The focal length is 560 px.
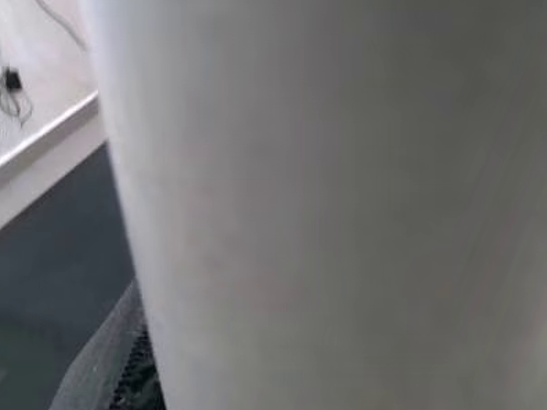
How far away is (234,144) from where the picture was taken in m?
0.05

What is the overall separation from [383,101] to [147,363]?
0.140 feet

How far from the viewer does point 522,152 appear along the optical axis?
4.4cm

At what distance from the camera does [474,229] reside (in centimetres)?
4.7

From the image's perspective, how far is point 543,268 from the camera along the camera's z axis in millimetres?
51

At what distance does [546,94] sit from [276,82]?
0.02m

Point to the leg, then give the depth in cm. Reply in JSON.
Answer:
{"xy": [386, 174], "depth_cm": 4.4}

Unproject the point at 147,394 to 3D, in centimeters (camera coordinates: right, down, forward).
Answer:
(-1.4, 2.1, 6.4)

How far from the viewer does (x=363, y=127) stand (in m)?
0.04

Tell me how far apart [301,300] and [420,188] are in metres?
0.01

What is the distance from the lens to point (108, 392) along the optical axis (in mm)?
63

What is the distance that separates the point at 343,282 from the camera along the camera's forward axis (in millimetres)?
49

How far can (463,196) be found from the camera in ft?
0.15

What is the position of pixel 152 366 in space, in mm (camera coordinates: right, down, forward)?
(-14, 19, 66)
